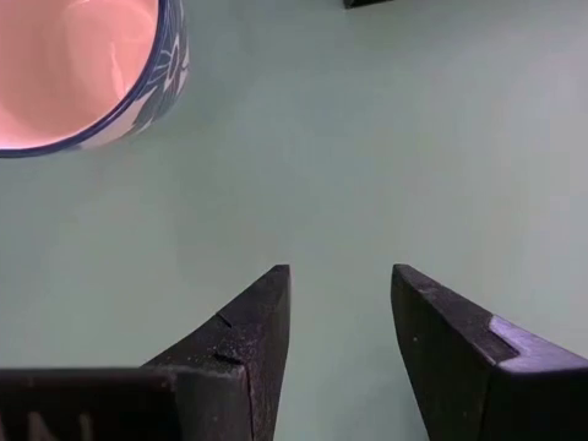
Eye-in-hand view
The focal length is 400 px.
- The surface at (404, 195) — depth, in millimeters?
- 235 mm
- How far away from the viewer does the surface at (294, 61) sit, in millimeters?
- 215 mm
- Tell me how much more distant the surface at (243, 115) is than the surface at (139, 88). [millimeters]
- 108 mm
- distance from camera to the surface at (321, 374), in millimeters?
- 251 mm
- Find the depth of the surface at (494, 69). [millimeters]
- 228 mm
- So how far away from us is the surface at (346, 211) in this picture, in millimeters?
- 233 mm
